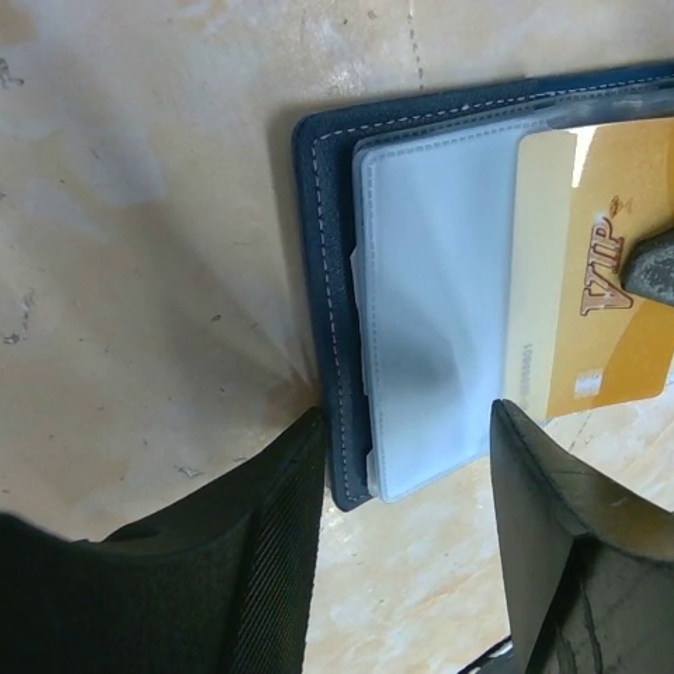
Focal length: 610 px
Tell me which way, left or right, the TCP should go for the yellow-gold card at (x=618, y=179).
right

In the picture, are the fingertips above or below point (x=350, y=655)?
above

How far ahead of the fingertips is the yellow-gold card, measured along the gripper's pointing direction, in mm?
41

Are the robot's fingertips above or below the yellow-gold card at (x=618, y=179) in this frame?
below

